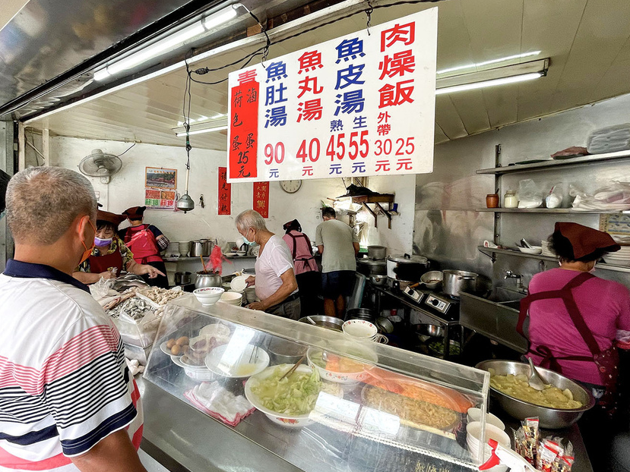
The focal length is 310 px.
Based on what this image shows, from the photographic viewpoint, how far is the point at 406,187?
23.0ft

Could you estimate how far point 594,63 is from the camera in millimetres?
2887

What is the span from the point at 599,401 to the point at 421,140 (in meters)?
2.57

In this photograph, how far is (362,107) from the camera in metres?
1.57

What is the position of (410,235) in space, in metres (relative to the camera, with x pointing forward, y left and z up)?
(6.99, -2.08, 0.03)

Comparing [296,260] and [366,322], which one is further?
[296,260]

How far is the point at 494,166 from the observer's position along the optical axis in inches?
203

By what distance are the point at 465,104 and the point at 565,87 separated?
3.17ft

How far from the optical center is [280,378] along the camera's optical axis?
165cm

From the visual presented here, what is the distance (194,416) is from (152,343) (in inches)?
29.1

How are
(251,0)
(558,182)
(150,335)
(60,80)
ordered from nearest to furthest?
(251,0), (150,335), (60,80), (558,182)

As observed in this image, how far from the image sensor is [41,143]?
532 centimetres

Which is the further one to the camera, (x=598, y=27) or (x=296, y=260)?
(x=296, y=260)

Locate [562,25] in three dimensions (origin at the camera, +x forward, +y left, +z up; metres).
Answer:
(2.34, -1.83, 1.57)

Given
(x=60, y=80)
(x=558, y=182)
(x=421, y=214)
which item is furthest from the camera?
(x=421, y=214)

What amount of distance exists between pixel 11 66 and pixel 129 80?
0.89 metres

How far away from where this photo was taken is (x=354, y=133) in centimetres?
158

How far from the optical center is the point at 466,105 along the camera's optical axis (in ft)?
13.2

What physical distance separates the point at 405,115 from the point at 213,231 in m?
6.85

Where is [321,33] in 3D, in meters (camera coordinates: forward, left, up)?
(2.51, -0.04, 1.70)

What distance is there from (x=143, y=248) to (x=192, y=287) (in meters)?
1.54

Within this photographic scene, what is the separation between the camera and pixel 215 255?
16.7 feet

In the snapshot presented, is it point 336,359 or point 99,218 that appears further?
point 99,218
